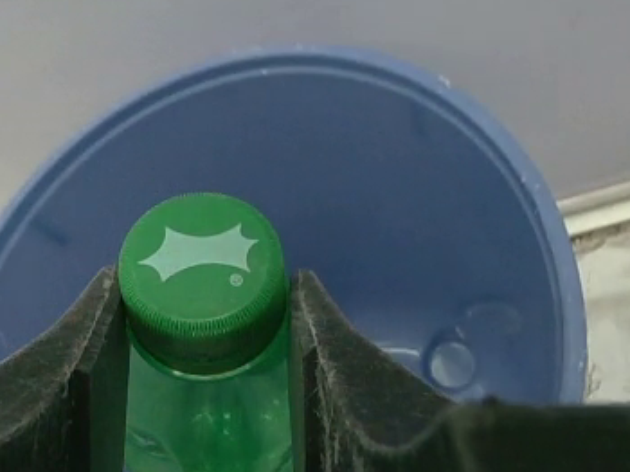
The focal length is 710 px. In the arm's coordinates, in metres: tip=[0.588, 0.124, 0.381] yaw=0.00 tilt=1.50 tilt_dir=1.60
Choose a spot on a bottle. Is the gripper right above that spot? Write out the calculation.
Bottle: pixel (202, 280)
Where the gripper would land: (219, 286)
Gap right in the image ≈ 0.005 m (measured in the arm's xy plane; from this camera angle, the point appears left of the landing spot)
Gap up in the image ≈ -0.008 m
Image right, in the arm's axes = (cos(yaw), sin(yaw)) = (cos(0.00), sin(0.00)) = (1.000, 0.000)
Image up, in the arm's axes = (-sin(yaw), cos(yaw)) = (0.000, 1.000)
Move = gap right × image right + gap up × image up = 0.005 × (1.000, 0.000) + (-0.008) × (0.000, 1.000) = (0.005, -0.008) m
Goal = tip + move = (0.588, 0.124) + (0.005, -0.008) = (0.593, 0.116) m
Distance to move = √(0.005² + (-0.008)²) = 0.009 m
Lined up (within 0.02 m)? 0.009 < 0.02, so yes
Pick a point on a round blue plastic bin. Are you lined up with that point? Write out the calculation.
Round blue plastic bin: pixel (395, 190)
Where the gripper would land: (219, 286)
Gap right in the image ≈ 0.013 m
Gap up in the image ≈ 0.129 m
Image right, in the arm's axes = (cos(yaw), sin(yaw)) = (cos(0.00), sin(0.00)) = (1.000, 0.000)
Image up, in the arm's axes = (-sin(yaw), cos(yaw)) = (0.000, 1.000)
Move = gap right × image right + gap up × image up = 0.013 × (1.000, 0.000) + 0.129 × (0.000, 1.000) = (0.013, 0.129) m
Goal = tip + move = (0.588, 0.124) + (0.013, 0.129) = (0.601, 0.253) m
Distance to move = √(0.013² + 0.129²) = 0.130 m
Lined up (within 0.02 m)? 0.130 ≥ 0.02, so no
